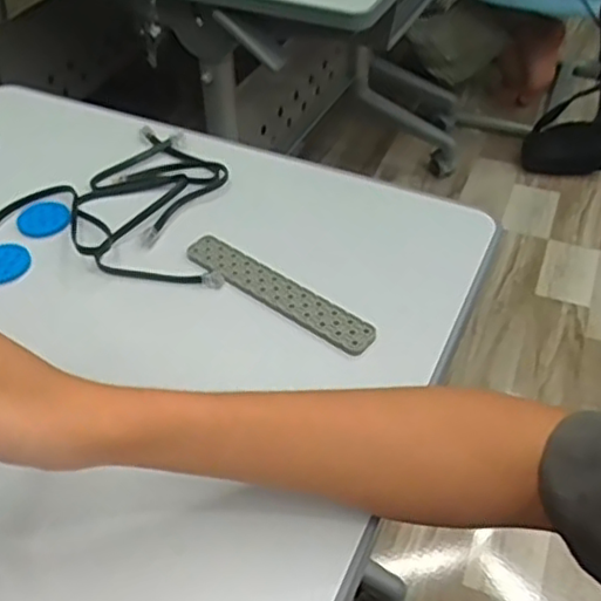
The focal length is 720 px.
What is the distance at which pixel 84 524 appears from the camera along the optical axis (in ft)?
1.194

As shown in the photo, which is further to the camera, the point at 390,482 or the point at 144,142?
the point at 144,142

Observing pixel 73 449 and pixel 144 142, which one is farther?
pixel 144 142

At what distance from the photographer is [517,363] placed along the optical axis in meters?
1.237

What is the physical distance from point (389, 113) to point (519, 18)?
0.352 meters

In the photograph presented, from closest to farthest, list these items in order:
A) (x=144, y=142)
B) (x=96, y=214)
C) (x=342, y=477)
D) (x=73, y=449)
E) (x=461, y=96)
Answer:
(x=73, y=449) → (x=342, y=477) → (x=96, y=214) → (x=144, y=142) → (x=461, y=96)

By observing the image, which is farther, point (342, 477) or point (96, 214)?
point (96, 214)

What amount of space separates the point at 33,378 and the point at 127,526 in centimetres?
11.3

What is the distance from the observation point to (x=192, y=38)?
96.7 centimetres

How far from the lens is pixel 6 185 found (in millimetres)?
565

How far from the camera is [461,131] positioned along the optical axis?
1.686 meters

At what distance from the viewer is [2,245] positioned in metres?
0.514

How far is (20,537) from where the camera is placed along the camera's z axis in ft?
1.182

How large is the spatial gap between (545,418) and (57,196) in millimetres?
386

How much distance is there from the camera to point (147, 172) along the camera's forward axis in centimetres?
57.5

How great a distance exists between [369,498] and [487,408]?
0.246 feet

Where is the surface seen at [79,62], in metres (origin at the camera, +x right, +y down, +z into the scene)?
(-0.451, -0.484, 1.447)

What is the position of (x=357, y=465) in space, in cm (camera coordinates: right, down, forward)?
(2.7, 7.8, 34.3)

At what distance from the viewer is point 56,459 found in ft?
0.967

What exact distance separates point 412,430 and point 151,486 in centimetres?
13.9

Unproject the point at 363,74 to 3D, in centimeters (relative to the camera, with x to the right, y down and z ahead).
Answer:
(13.6, -48.7, 155.0)

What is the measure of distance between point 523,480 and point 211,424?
0.506ft

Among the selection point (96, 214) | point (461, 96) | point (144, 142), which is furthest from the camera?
point (461, 96)
